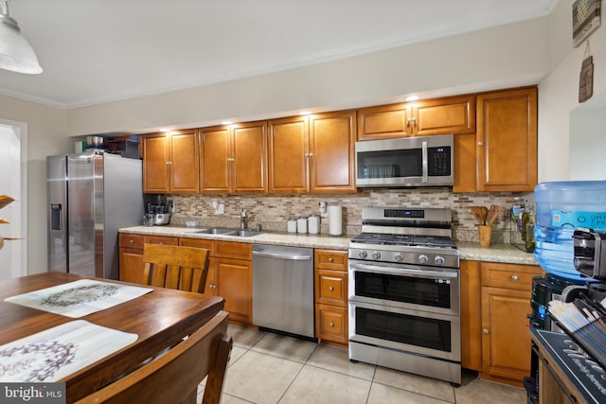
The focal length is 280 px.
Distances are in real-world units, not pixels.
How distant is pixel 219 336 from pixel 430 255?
1.79 metres

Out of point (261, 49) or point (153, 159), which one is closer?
point (261, 49)

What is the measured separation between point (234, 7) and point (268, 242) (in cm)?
184

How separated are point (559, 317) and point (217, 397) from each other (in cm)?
117

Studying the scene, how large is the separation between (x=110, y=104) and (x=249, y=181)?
2.17m

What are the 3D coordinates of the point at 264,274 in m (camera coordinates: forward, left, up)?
(2.61, 0.36, -0.69)

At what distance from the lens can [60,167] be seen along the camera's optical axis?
11.1ft

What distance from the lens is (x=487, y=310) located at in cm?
194

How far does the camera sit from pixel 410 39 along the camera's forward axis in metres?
2.19

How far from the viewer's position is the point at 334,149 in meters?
2.68

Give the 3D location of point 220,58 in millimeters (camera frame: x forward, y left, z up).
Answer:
(2514, 751, 1305)

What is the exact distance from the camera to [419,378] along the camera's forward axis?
6.67 ft

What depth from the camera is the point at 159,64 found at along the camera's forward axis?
2.62m

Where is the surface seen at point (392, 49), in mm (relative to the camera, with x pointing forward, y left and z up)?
(2275, -734, 1251)

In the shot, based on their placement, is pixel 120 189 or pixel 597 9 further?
pixel 120 189

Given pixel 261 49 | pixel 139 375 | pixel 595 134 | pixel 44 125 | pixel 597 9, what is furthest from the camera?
pixel 44 125

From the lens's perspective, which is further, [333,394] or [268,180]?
[268,180]

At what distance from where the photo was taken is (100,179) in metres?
3.21

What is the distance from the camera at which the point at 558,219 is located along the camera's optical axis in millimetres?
1517

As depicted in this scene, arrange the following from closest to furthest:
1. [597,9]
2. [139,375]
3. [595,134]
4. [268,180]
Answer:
[139,375] → [597,9] → [595,134] → [268,180]

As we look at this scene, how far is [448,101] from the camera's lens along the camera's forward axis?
2301 mm

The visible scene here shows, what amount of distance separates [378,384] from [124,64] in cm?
348

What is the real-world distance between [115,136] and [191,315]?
12.1 ft
